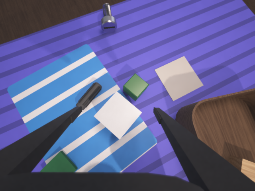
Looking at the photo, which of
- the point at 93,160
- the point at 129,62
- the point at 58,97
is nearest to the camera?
the point at 93,160

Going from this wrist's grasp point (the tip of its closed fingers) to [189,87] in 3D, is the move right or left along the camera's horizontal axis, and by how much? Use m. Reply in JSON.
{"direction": "right", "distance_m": 0.156}

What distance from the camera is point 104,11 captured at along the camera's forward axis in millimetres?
311

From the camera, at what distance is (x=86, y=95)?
0.265 metres

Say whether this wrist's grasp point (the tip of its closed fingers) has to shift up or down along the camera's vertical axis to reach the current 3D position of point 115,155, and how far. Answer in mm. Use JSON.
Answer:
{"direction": "down", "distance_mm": 103}

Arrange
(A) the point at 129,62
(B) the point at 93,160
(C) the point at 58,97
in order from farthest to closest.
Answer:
(A) the point at 129,62, (C) the point at 58,97, (B) the point at 93,160

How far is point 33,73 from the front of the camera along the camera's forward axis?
293mm

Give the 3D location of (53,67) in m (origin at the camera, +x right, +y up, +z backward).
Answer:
(-0.171, 0.064, -0.298)

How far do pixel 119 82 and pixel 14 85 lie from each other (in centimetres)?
23.2

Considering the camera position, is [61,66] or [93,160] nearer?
[93,160]

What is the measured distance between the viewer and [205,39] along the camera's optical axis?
0.336 metres

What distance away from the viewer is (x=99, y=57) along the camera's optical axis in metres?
0.310

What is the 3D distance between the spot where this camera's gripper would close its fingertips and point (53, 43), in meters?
0.264

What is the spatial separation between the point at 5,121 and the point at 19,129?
0.114 ft

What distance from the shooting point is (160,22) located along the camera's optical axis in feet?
1.124

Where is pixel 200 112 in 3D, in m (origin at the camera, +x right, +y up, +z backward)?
(0.161, -0.038, -0.285)

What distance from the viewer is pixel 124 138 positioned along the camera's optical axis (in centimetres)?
26.8

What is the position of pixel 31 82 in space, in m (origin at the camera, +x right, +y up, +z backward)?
(-0.214, 0.028, -0.287)

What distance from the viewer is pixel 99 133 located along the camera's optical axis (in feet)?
0.880

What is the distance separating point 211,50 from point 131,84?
0.237 m

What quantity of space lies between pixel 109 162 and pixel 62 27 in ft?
1.105

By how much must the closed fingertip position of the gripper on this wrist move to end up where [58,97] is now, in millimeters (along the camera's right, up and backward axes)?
(-139, 14, -117)

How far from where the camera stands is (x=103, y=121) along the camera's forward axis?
21.7 cm

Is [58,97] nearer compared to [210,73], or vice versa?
[58,97]

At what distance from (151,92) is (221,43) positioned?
0.232 meters

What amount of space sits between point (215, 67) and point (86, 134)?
339mm

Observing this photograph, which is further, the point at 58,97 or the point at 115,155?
the point at 58,97
